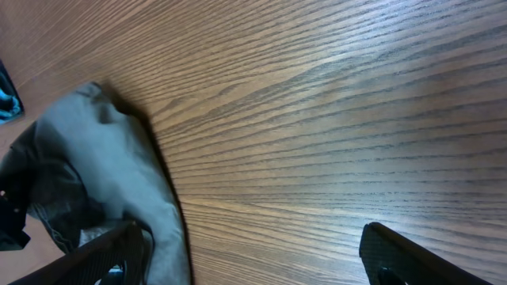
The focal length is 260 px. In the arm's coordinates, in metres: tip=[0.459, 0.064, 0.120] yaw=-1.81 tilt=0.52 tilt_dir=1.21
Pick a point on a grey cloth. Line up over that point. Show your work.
Grey cloth: pixel (89, 135)
Going straight down, the gripper lands at: (333, 135)
Offset right in the picture ≈ -0.281 m
Offset up in the picture ≈ -0.041 m
Picture right, in the arm's axes = (cos(yaw), sin(yaw)) = (cos(-1.81), sin(-1.81)) = (-0.237, -0.972)
Picture up, in the arm's axes = (-sin(yaw), cos(yaw)) = (0.972, -0.237)
Move = offset right × picture right + offset up × picture up = -0.281 × (-0.237, -0.972) + (-0.041) × (0.972, -0.237) = (0.027, 0.283) m
New position = tip + move = (0.459, 0.064) + (0.027, 0.283) = (0.486, 0.347) m
Distance to move = √(0.027² + 0.283²) = 0.284 m
Already lined up (within 0.02 m)? 0.284 ≥ 0.02, so no
